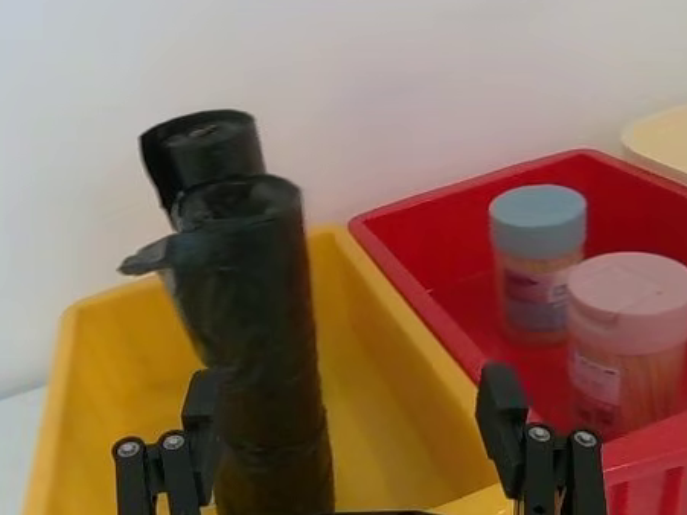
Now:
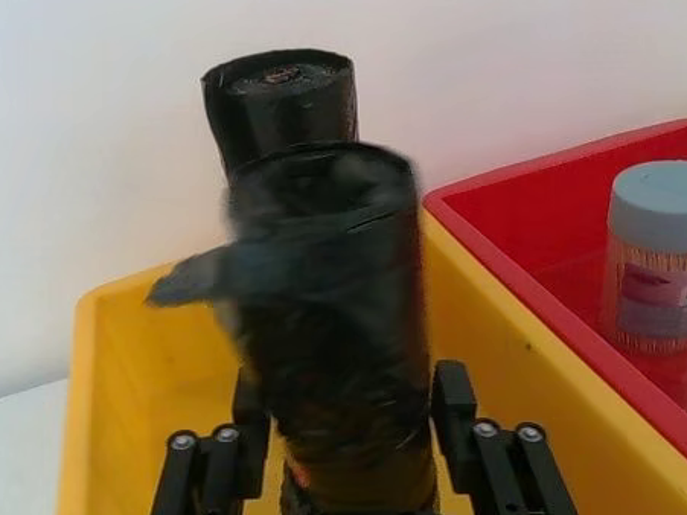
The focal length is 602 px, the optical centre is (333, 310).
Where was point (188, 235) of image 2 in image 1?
hidden
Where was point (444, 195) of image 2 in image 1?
[364, 219]
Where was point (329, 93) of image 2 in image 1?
[236, 143]
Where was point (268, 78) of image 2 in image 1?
[192, 133]
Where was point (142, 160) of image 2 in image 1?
[115, 196]
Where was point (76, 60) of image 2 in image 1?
[60, 119]
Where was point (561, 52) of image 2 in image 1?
[464, 99]
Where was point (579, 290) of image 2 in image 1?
[486, 296]
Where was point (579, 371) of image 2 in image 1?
[434, 347]
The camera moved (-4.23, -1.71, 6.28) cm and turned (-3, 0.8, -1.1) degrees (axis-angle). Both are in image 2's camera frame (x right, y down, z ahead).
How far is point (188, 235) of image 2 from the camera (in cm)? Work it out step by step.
Same point in image 1: hidden, so can't triangulate
Depth ≈ 32.5 cm
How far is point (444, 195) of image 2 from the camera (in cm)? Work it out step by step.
Same point in image 1: (364, 219)
Lens distortion: small
Without the rotation = (364, 219) rotated by (3, -0.8, 1.1) degrees = (358, 187)
Parallax in x = 358 - 444 = -86 px
Pixels from centre = 358 - 333 = 25 px
Depth = (focal length * move right - pixels from centre * move ahead) / parallax = (602 * (-4.23) - 25 * 6.28) / (-86) = (-2546.46 - 157) / (-86) = -2703.46 / (-86) = 31.4 cm
